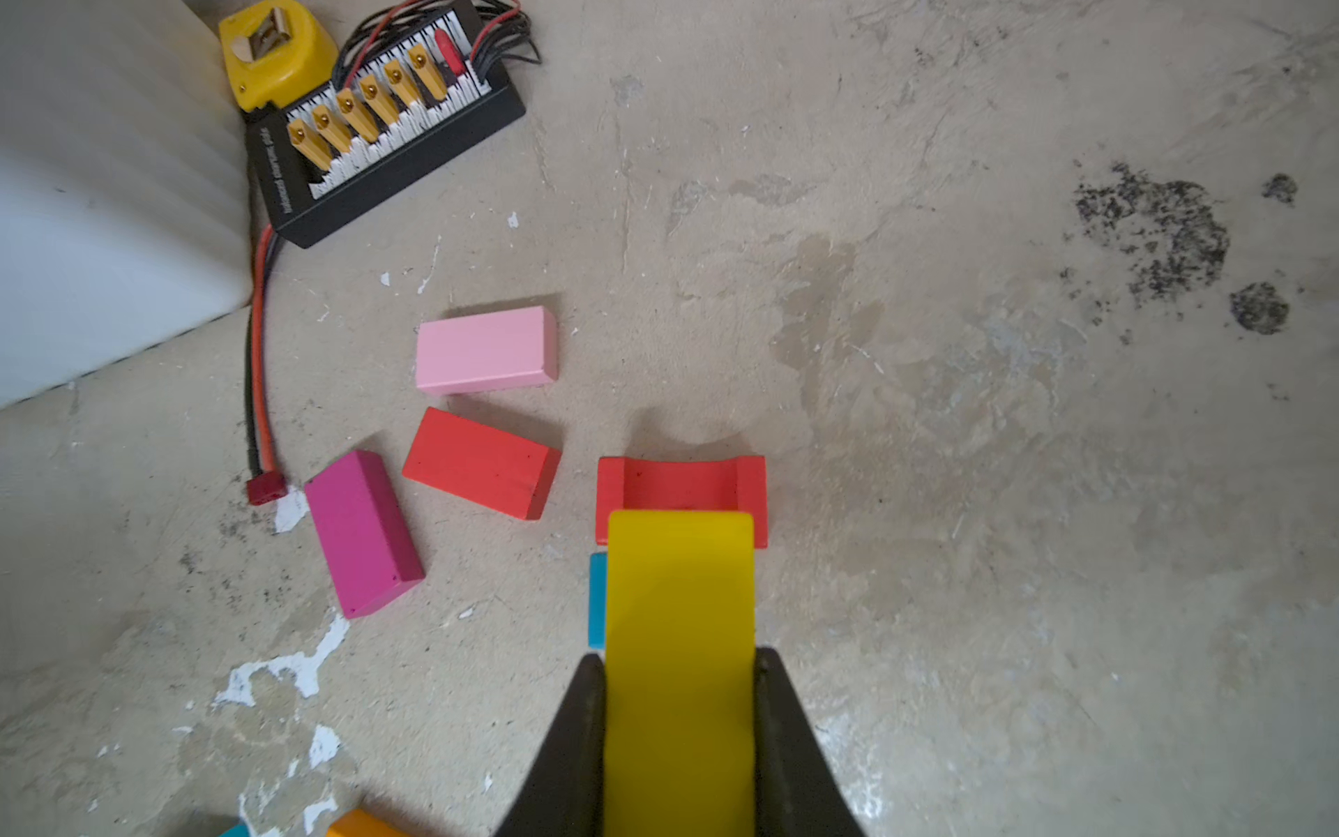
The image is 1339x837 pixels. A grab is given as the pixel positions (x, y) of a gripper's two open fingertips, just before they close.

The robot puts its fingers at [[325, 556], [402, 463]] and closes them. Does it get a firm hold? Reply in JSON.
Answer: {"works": true}

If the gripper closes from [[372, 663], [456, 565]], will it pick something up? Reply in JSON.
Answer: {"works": false, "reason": "slips"}

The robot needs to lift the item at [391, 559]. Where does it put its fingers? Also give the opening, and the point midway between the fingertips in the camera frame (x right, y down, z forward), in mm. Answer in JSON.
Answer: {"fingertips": [[301, 502], [451, 560]], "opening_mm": 81, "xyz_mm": [-131, 47, 208]}

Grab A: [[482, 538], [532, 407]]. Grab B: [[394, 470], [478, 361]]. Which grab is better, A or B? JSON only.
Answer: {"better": "A", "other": "slips"}

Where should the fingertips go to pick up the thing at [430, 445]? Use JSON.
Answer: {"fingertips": [[467, 526], [509, 406]]}

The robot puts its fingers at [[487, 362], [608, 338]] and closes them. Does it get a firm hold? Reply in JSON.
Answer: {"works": false, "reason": "finger_hits_object"}

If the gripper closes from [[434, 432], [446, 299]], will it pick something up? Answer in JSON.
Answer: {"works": false, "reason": "blocked"}

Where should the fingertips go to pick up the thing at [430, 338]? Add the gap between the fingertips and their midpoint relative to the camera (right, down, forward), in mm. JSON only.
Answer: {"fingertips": [[406, 369], [587, 343]], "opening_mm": 89, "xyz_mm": [-80, -26, 216]}

